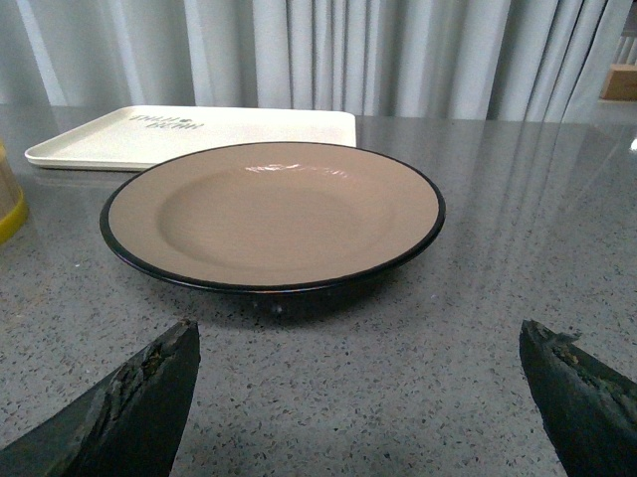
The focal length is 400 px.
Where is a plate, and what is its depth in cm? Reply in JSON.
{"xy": [264, 218], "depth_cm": 30.8}
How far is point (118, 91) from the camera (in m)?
0.729
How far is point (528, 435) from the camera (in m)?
0.172
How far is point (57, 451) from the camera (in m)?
0.059
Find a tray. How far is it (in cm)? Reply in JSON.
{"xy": [133, 138], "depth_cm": 54.0}
